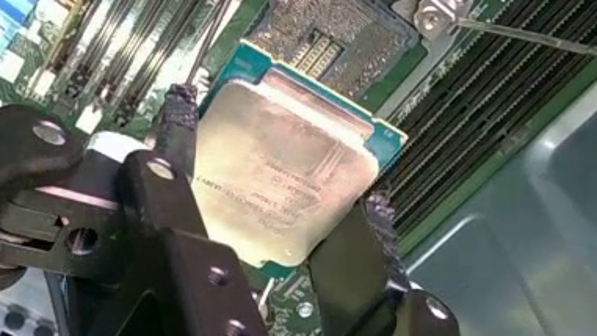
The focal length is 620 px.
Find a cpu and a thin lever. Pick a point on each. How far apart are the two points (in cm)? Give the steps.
Cpu: at (292, 173), depth ≈ 14.3 cm
Thin lever: at (542, 40), depth ≈ 21.6 cm
Gap across the image ≈ 11.0 cm
Depth gap = 21.6 − 14.3 = 7.3 cm
Total distance = √(gap across the image² + depth gap²) = √(11.0² + 7.3²) = 13.2 cm
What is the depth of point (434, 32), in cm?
21.6
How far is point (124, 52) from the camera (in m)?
0.227
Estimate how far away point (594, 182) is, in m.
0.210
